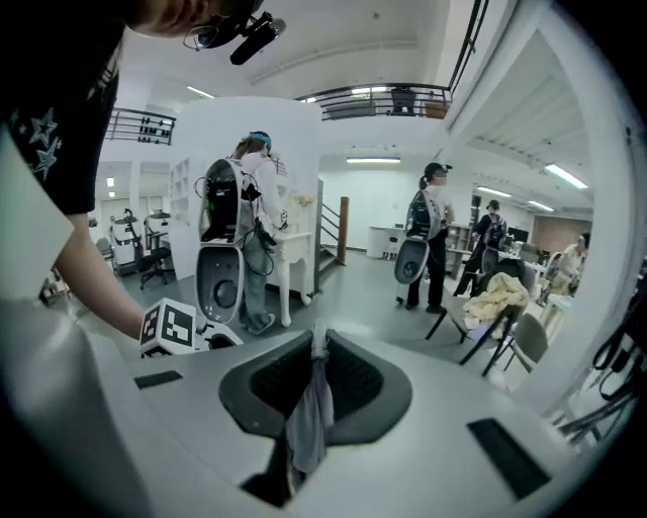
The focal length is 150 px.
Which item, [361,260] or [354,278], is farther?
[361,260]

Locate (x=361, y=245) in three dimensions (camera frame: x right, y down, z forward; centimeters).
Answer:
(101.6, -27.9, 402.5)

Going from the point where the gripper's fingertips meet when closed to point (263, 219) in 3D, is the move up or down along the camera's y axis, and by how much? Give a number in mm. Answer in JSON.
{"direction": "up", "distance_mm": 275}

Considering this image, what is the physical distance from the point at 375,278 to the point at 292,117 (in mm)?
2405

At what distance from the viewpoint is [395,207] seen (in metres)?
3.52

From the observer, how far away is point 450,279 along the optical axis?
2935 mm

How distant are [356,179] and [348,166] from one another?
0.43 metres

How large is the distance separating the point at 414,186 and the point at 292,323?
3926 mm

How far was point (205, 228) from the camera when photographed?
31.96 inches

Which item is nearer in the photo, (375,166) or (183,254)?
(183,254)

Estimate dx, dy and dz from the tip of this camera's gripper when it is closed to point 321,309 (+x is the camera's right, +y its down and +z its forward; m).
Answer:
(-0.008, 0.494, 1.413)

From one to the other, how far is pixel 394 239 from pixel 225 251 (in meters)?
3.45

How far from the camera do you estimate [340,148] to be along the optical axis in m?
3.30

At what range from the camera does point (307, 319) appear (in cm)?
134.5

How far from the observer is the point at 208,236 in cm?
82.2

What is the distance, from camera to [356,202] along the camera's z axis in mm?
3848

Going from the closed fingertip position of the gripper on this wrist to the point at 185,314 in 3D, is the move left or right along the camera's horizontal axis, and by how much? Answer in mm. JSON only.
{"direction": "left", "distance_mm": 201}

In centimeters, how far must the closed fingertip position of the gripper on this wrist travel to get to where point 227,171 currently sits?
96.5

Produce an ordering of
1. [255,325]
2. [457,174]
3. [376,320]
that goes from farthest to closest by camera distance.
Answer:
[457,174], [376,320], [255,325]

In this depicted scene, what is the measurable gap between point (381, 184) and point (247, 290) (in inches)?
150.70

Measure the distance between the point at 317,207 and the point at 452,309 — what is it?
141.3cm

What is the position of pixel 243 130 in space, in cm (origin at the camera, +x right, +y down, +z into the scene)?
(-96.5, -151.2, 140.8)

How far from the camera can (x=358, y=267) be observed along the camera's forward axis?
2.84 metres

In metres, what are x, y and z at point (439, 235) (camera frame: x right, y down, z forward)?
(1.057, -0.187, 1.199)

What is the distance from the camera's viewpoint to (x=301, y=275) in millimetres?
1501

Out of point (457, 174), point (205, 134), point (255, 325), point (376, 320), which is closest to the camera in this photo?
point (255, 325)

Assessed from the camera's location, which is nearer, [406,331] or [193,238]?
[406,331]
